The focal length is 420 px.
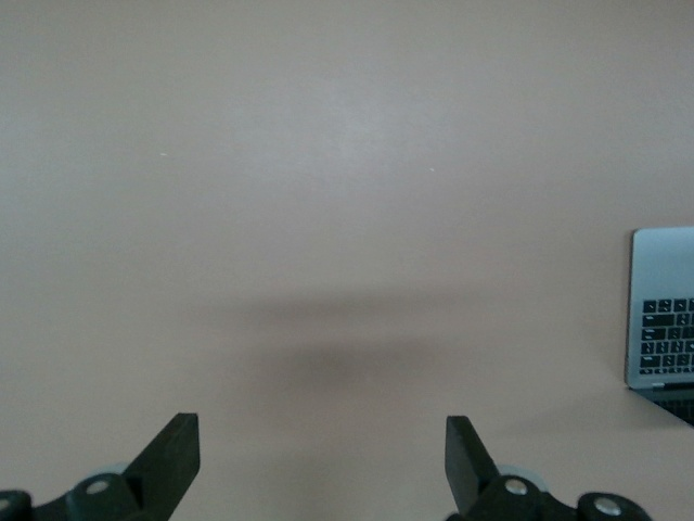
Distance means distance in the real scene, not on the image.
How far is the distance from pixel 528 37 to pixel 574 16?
0.186 ft

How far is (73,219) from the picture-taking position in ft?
1.703

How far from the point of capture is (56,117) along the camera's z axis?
0.501 m

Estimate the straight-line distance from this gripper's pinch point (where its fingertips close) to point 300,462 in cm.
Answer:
45.4

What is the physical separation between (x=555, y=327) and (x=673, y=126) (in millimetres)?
280

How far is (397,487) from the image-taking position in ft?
1.872

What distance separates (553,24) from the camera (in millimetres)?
487

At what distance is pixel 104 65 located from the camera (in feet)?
1.618

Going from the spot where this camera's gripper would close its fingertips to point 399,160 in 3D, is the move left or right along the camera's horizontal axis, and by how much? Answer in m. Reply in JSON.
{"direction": "right", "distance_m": 0.070}

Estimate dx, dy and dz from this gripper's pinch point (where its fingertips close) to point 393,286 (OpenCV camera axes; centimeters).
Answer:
(6.4, -3.6, 36.7)

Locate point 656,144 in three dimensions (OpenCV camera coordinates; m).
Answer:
(0.373, -0.147, 0.507)

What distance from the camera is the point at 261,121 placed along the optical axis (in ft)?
1.648

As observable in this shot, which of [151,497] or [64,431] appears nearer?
[151,497]

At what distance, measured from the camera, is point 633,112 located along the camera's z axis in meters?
0.501

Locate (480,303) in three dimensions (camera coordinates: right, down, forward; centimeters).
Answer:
(16.6, 4.8, 53.5)

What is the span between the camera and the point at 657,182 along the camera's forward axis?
0.513m

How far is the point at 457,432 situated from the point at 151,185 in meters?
0.494

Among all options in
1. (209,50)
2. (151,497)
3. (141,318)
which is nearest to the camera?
(151,497)

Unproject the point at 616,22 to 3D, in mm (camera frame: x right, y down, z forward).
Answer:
(311, -284, 487)

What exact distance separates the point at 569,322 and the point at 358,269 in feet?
0.924

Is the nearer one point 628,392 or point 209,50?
point 209,50

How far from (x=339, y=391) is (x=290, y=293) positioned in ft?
0.475

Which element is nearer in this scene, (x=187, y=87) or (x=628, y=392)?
(x=187, y=87)

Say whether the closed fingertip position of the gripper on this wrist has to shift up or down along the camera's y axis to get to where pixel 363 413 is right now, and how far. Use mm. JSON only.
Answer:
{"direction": "down", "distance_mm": 133}

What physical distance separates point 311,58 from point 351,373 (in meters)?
0.392

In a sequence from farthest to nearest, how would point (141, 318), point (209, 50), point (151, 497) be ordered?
point (141, 318), point (209, 50), point (151, 497)

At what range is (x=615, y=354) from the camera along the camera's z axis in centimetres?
54.4
